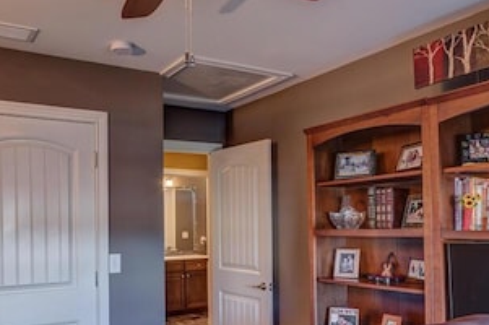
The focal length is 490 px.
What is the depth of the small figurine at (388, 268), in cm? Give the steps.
Edge pixels: (390, 252), (390, 285)
Real span ≈ 19.4 cm
Span in the image = 285 − 252 = 33 px
Depth = focal length × real span / span in the image = 490 × 19.4 / 33 = 288.1 cm
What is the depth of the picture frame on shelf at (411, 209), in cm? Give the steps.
Edge pixels: (412, 194), (412, 227)
Real span ≈ 17.9 cm
Span in the image = 227 − 194 = 33 px
Depth = focal length × real span / span in the image = 490 × 17.9 / 33 = 265.8 cm
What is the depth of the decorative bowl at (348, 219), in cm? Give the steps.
Edge pixels: (328, 218), (365, 218)
Real span ≈ 21.8 cm
Span in the image = 365 − 328 = 37 px
Depth = focal length × real span / span in the image = 490 × 21.8 / 37 = 288.7 cm
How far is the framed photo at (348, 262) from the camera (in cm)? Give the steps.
Edge pixels: (346, 247), (346, 279)
Real span ≈ 19.6 cm
Span in the image = 279 − 247 = 32 px
Depth = focal length × real span / span in the image = 490 × 19.6 / 32 = 300.1 cm
